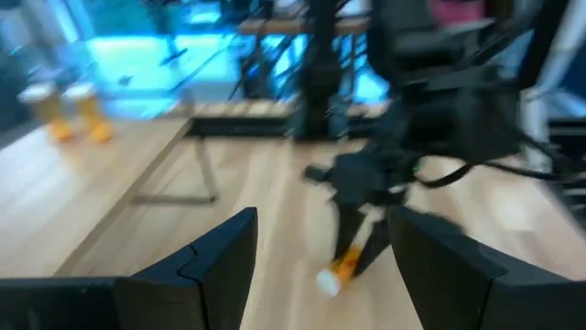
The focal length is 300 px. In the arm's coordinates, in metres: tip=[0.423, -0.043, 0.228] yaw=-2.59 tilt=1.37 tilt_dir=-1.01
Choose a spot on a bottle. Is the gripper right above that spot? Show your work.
Bottle: at (39, 95)
Spot straight below the gripper: below the image
Offset right in the image: about -0.295 m
Offset up in the image: about 0.233 m
Image right, in the arm's axes = (cos(yaw), sin(yaw)) = (cos(-2.59), sin(-2.59)) = (-0.852, -0.524)
Image up, in the arm's axes = (-sin(yaw), cos(yaw)) = (0.524, -0.852)
Move = offset right * image right + offset up * image up = -0.295 * (-0.852, -0.524) + 0.233 * (0.524, -0.852) = (0.373, -0.044) m
New position = tip + move = (0.423, -0.043) + (0.373, -0.044) = (0.796, -0.087) m
Distance to move = sqrt(0.373^2 + (-0.044)^2) = 0.376 m
Lined up (within 0.02 m)? 0.376 >= 0.02, so no
